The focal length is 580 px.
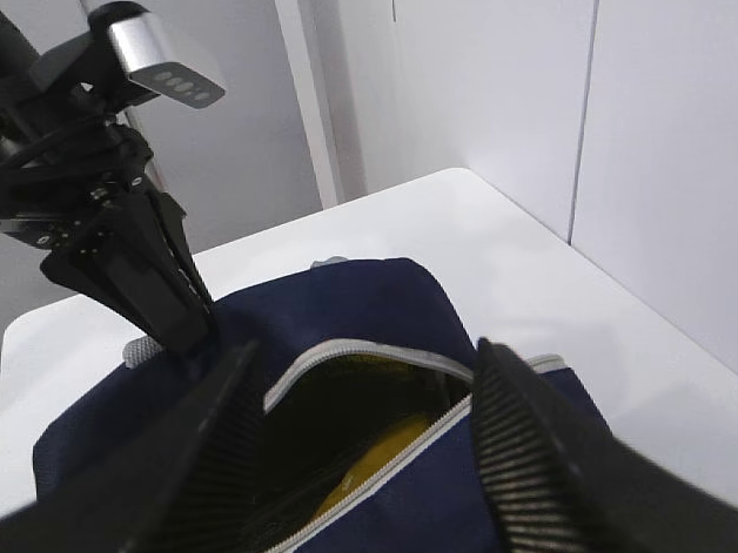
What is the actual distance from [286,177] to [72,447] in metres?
1.171

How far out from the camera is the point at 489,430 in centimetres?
10.5

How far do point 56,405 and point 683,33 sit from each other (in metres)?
0.615

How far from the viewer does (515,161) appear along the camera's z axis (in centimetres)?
66.5

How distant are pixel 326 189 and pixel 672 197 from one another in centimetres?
105.8

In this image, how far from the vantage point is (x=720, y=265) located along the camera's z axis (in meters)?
0.450

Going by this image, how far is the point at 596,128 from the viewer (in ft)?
1.688

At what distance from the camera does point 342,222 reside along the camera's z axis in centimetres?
74.8

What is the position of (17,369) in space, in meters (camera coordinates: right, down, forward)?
(-0.364, 0.096, 0.606)

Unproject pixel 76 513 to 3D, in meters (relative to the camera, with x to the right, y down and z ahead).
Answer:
(-0.032, 0.026, 0.065)

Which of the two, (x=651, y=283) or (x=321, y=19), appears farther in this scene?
(x=321, y=19)

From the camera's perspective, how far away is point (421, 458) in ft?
0.739

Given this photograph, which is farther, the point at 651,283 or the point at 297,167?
the point at 297,167

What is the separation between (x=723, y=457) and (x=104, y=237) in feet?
1.467

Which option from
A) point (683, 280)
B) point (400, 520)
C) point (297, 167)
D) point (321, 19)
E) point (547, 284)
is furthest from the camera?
point (297, 167)

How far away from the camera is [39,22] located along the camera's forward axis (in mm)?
953

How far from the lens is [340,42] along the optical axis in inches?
41.04

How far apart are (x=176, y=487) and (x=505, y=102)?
62.9cm

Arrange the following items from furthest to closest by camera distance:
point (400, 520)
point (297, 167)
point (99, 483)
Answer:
point (297, 167) → point (400, 520) → point (99, 483)

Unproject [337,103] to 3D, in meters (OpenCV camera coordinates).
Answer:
(-0.066, -0.368, 1.217)

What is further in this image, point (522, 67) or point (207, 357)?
point (522, 67)

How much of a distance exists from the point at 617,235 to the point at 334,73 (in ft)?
2.555

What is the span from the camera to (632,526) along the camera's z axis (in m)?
0.061
